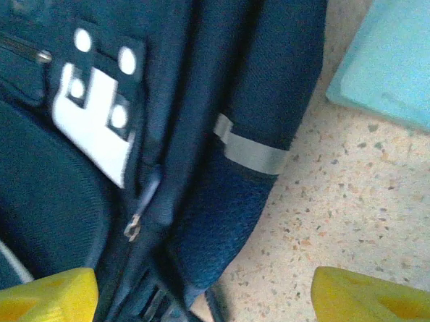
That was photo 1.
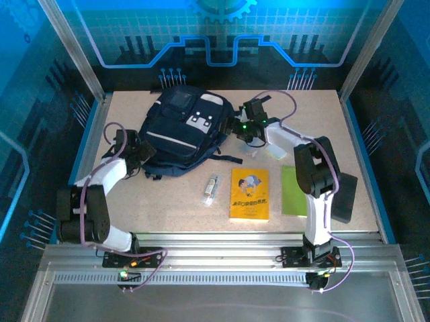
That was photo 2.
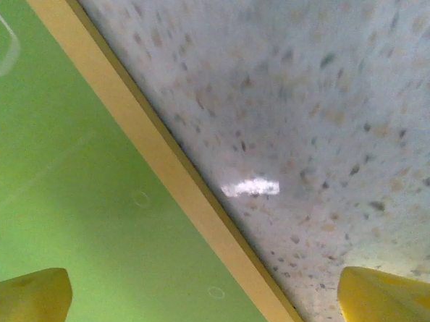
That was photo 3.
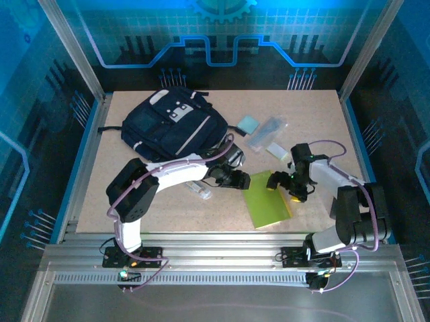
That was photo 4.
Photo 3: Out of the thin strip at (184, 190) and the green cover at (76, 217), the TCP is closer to the thin strip.
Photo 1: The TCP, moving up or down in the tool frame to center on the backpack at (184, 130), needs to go 3 cm up.
